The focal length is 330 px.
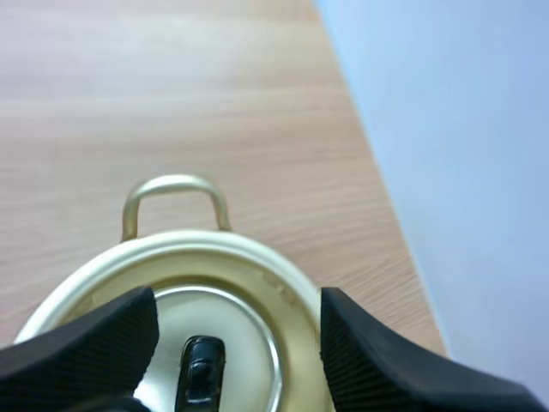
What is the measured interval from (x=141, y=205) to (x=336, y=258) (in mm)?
159

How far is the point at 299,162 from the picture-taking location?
0.297m

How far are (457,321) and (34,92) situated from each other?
1.218 feet

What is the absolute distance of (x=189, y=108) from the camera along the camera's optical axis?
0.935 feet

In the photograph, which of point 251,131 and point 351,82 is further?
point 351,82

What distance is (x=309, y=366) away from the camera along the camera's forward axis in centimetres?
17.4

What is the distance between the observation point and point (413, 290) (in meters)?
0.283

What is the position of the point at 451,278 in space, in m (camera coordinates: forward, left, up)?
(0.254, -0.135, -0.053)

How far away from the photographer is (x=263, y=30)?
0.339 meters

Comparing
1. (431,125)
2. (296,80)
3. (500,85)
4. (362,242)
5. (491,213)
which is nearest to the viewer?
(500,85)

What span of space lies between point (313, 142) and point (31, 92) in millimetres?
231

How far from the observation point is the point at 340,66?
0.349 m

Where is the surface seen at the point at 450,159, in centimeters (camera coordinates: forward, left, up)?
(23.5, -12.4, 3.6)

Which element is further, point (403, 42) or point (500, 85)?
point (403, 42)

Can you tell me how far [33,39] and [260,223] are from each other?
0.237 meters

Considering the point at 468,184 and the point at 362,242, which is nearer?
the point at 468,184

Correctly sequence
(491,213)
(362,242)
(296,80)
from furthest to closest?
(296,80)
(362,242)
(491,213)

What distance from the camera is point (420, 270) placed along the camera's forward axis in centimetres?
28.6

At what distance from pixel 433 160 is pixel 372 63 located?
110 millimetres

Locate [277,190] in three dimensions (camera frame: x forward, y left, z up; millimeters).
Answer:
(281, -1, 16)

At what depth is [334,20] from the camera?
13.36 inches

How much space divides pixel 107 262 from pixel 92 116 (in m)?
0.150

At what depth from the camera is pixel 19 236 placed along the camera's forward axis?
0.217 meters
